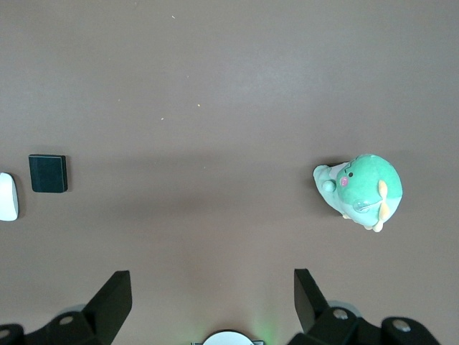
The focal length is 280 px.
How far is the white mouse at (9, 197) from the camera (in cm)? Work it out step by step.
True size ≈ 10.9 cm
Edge pixels: (9, 175), (9, 221)
Size in the image = 221 - 175 = 46 px
Distance = focal length * true size / size in the image = 280 * 10.9 / 46 = 66.3 cm
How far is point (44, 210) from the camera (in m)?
0.641
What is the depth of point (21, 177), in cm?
62.3
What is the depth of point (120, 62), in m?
0.570
